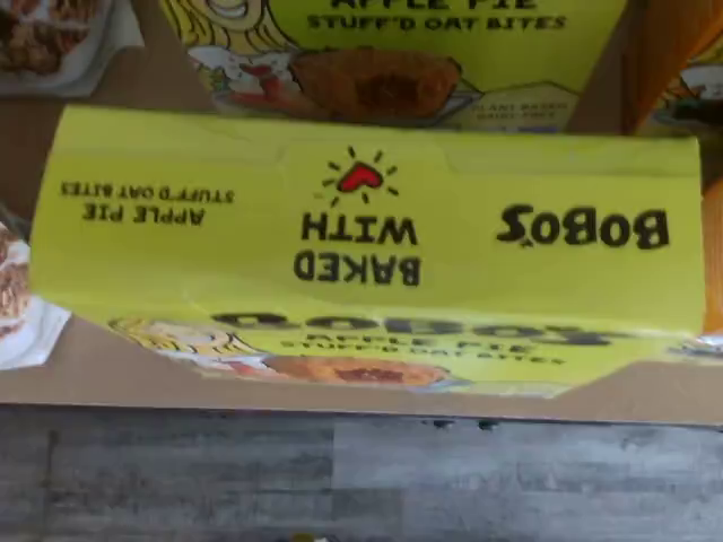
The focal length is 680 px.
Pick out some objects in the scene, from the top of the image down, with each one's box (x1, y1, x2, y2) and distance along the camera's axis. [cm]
1. yellow-green snack box: [162, 0, 626, 132]; 25.4 cm
2. white snack package: [0, 0, 143, 97]; 30.2 cm
3. yellow-green snack box: [31, 107, 705, 396]; 15.6 cm
4. white snack package: [0, 224, 70, 370]; 28.3 cm

